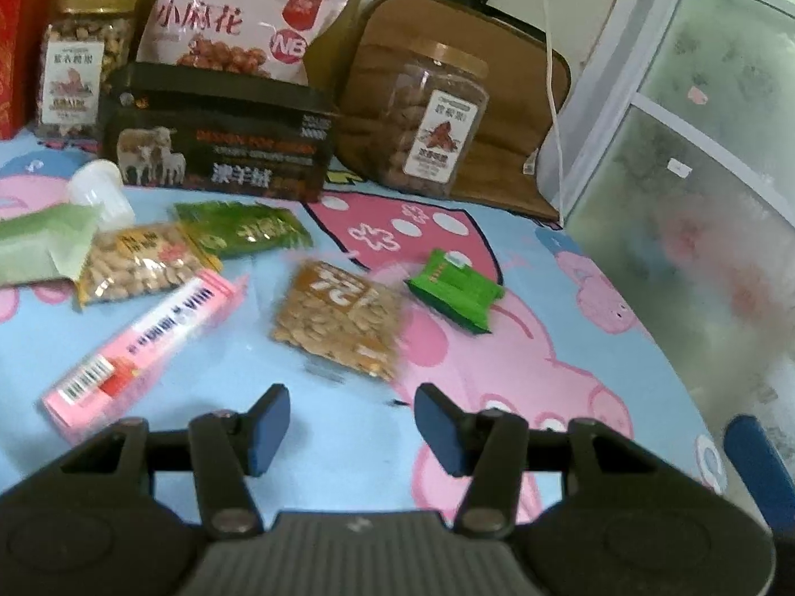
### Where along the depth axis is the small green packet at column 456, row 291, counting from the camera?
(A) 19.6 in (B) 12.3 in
B

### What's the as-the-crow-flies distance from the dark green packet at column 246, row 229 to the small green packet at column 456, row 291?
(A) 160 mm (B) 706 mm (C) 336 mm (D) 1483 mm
A

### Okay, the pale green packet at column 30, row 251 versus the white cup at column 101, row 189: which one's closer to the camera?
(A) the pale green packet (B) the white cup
A

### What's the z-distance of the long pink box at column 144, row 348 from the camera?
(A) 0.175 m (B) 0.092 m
A

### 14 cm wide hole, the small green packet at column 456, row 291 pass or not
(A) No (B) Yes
B

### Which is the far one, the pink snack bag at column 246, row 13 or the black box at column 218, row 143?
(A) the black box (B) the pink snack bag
B

